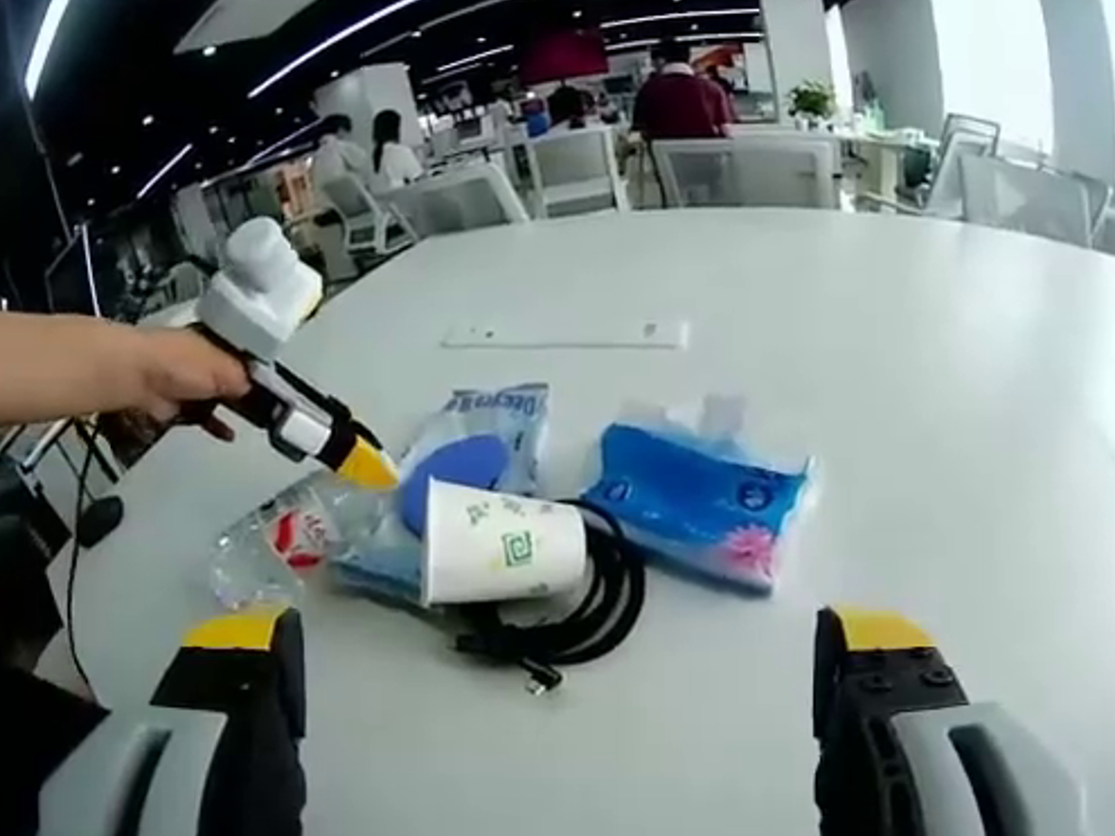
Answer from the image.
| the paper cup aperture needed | 5.8 cm. |
